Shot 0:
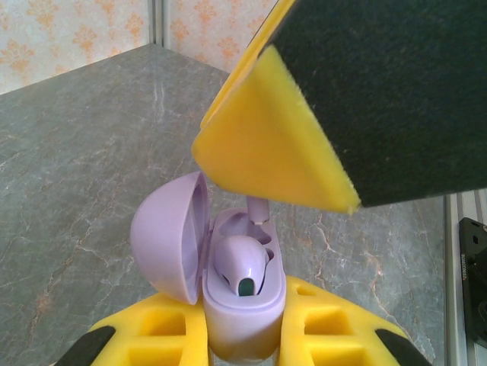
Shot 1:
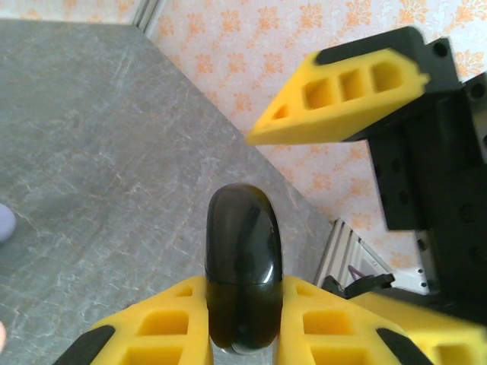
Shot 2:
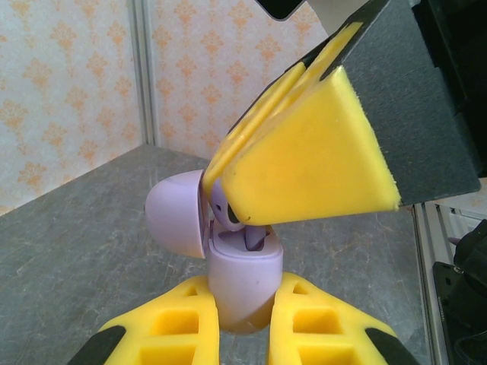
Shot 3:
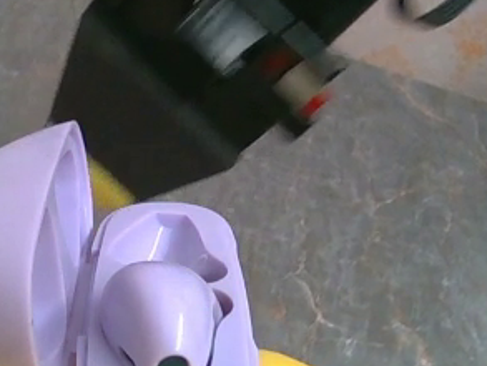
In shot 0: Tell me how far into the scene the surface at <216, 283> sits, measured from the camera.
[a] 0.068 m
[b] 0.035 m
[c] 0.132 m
a
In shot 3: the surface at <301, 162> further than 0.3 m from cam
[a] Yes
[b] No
a
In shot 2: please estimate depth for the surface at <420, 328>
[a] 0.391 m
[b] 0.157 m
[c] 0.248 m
a
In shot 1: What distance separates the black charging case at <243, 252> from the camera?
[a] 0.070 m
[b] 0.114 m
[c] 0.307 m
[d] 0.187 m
a
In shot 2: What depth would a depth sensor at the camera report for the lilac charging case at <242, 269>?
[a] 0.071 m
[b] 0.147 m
a
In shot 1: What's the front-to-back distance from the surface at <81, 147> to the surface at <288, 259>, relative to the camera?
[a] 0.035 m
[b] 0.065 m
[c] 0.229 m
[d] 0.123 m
d
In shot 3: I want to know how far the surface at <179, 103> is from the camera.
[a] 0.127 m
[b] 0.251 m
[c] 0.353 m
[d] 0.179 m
d
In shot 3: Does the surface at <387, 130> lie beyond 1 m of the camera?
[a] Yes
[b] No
b
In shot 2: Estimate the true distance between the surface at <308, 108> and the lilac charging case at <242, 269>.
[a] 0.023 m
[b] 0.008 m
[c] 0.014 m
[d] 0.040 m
d
